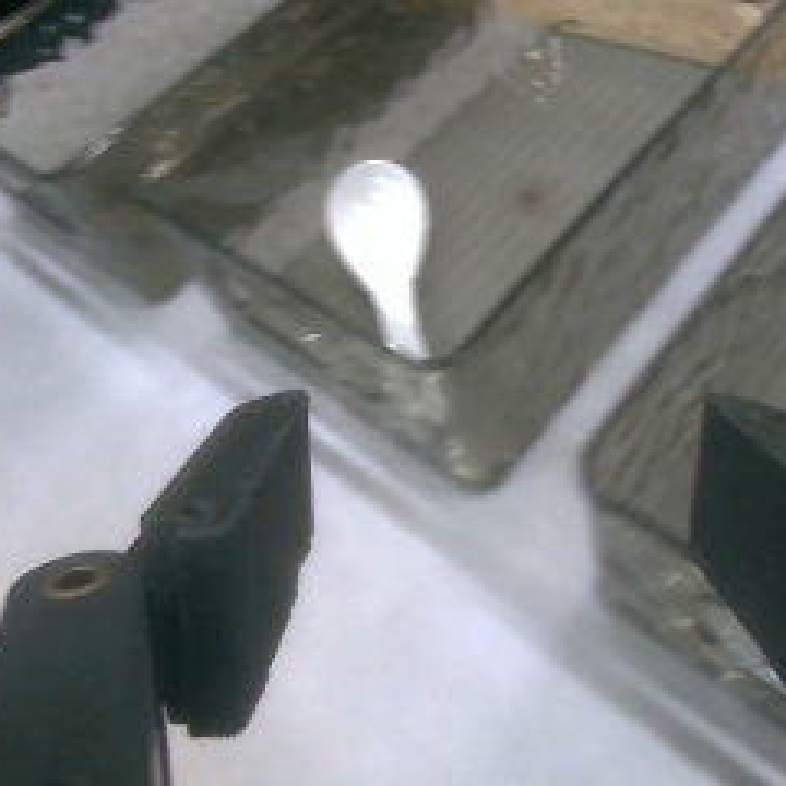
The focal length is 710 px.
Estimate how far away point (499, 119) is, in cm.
35.6
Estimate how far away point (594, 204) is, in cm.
20.4
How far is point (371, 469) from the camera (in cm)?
26.0
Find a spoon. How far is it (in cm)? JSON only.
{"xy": [381, 230], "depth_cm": 30.2}
